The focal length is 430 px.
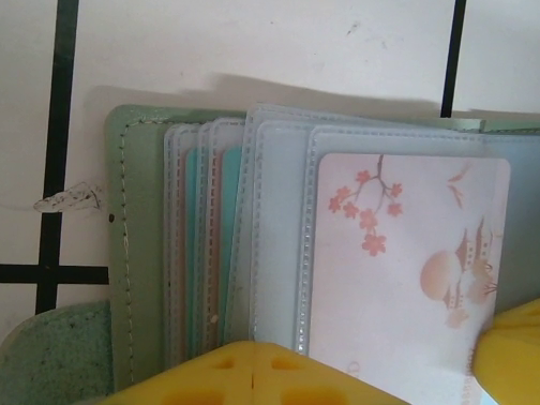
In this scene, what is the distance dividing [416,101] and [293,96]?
3.7 centimetres

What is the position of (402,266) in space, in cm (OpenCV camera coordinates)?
(3.2, 1.5, 10.4)

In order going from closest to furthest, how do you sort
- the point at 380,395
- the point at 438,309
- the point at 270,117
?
the point at 380,395, the point at 270,117, the point at 438,309

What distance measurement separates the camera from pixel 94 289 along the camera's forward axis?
89mm

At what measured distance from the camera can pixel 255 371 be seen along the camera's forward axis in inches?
2.98

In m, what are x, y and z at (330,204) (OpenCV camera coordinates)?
(0.013, 0.000, 0.096)

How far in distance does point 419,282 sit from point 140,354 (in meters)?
0.07

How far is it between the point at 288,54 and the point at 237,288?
0.184 ft

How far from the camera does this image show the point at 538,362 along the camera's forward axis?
0.10 m

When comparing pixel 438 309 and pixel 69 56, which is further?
pixel 438 309

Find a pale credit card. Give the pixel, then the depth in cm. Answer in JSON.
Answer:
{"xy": [399, 259], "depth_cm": 10.4}

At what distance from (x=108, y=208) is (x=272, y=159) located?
0.04 metres

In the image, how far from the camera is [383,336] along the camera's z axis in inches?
4.12

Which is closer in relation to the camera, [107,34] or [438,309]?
[107,34]

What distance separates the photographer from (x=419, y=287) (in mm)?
107

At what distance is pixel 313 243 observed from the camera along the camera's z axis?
0.10 meters

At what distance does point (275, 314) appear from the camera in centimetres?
9.3

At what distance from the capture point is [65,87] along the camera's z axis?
83 millimetres
